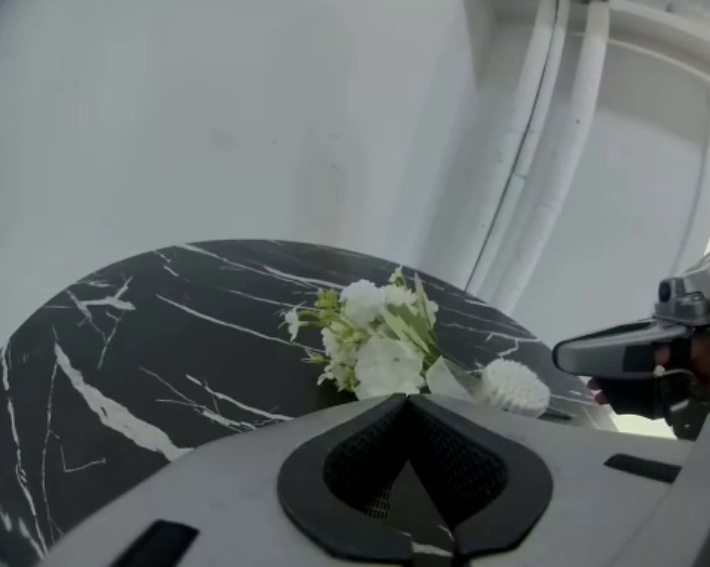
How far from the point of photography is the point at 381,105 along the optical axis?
0.552 meters

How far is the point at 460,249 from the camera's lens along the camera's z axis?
2.458ft

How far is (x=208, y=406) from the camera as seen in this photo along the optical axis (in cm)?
15.2

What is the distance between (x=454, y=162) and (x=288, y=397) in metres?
1.030

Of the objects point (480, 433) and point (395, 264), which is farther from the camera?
point (395, 264)

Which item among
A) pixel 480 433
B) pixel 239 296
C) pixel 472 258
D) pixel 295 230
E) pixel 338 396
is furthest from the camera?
pixel 472 258

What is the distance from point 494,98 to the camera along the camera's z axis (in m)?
0.675

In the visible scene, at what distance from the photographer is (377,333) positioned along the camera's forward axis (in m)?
0.178

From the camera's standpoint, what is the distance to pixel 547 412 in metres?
0.186

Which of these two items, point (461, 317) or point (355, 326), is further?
point (461, 317)

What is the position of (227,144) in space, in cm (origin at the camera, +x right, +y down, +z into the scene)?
(-26.6, -27.6, 39.7)

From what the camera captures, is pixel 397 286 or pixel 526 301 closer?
pixel 397 286

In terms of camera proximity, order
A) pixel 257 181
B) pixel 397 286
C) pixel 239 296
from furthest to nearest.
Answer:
pixel 257 181
pixel 239 296
pixel 397 286

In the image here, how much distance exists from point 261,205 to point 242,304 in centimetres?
30.6

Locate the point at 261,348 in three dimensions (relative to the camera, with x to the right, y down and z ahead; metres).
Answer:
(-0.097, 0.066, 0.224)

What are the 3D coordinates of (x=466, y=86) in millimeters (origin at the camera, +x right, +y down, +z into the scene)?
(426, -846, 691)

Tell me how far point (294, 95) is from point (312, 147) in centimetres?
12.7

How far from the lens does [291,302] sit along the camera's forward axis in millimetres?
317

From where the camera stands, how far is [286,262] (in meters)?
0.441

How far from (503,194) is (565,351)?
66.2cm

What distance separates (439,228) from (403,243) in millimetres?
194

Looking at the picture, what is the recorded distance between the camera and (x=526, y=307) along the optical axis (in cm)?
72.2

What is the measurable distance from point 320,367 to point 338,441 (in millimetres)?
159
